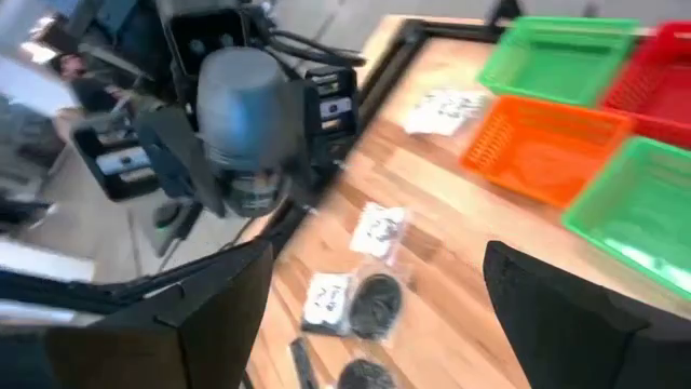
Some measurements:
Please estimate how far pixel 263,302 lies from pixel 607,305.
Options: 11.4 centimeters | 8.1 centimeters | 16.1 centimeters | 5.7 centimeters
8.1 centimeters
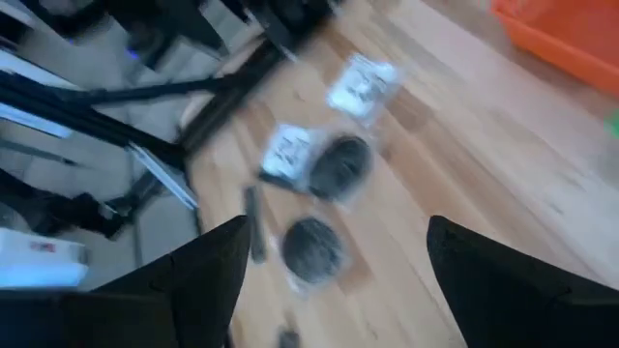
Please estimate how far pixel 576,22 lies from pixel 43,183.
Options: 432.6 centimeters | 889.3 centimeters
432.6 centimeters
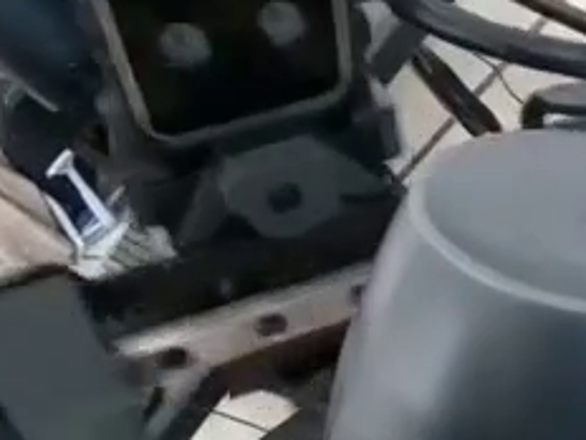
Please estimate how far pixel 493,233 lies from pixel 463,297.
0.8 centimeters.
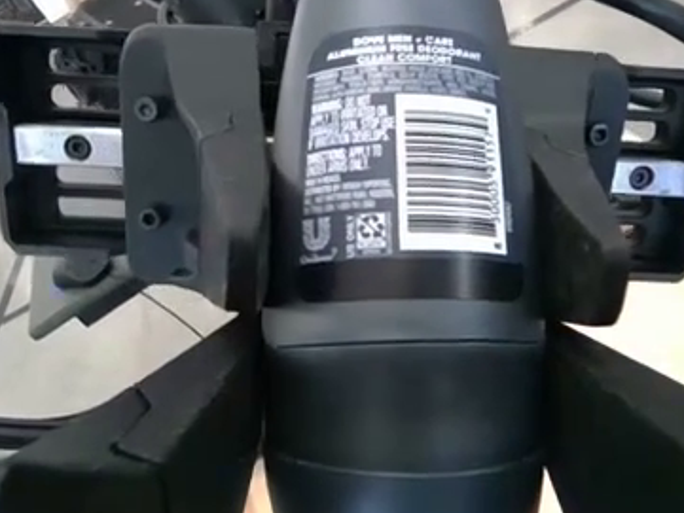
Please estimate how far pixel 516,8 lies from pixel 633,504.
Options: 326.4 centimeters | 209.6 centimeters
326.4 centimeters
